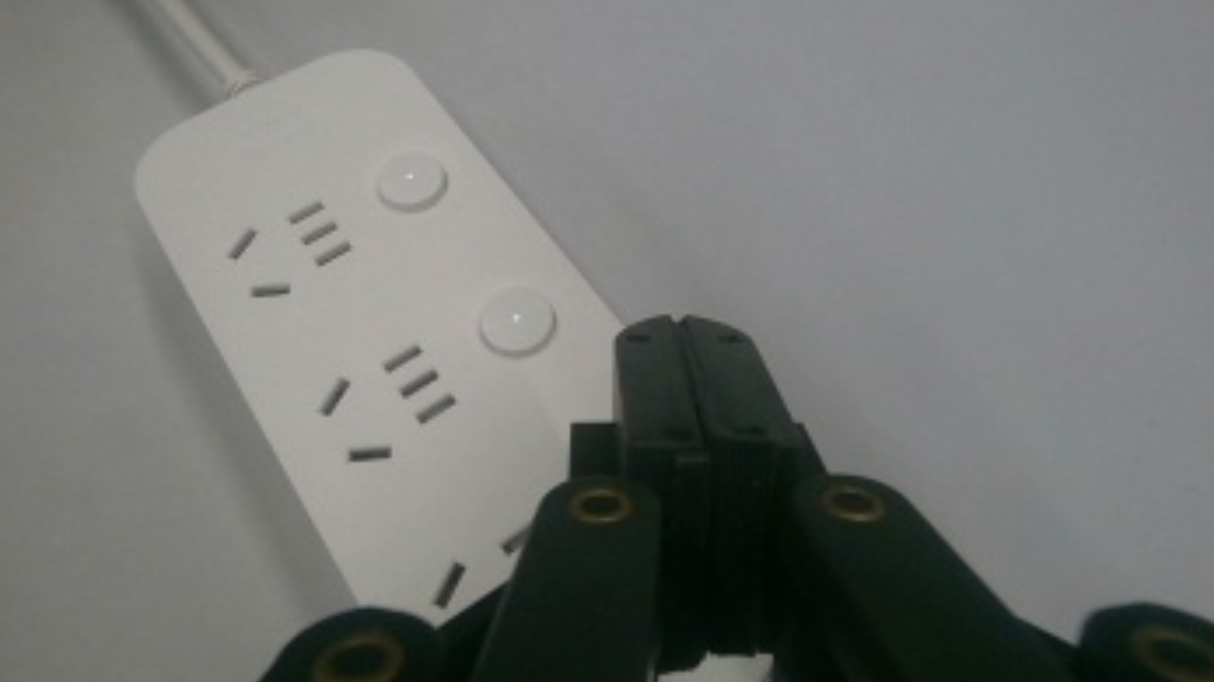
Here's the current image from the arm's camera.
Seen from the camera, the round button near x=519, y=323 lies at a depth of 0.15 metres.
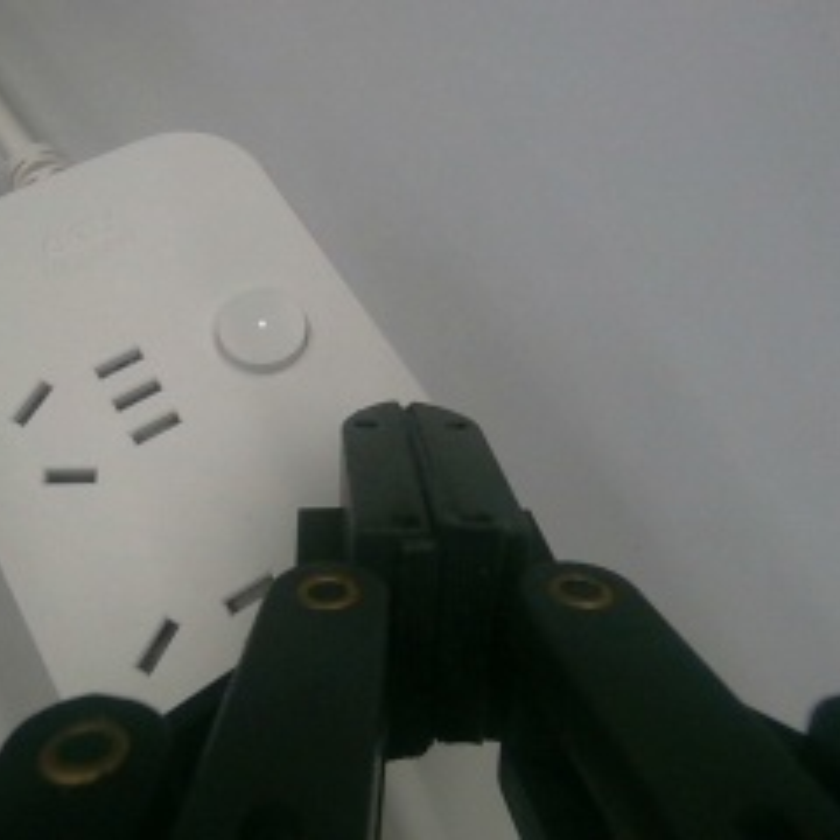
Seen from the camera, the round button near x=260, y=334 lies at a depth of 0.12 metres.
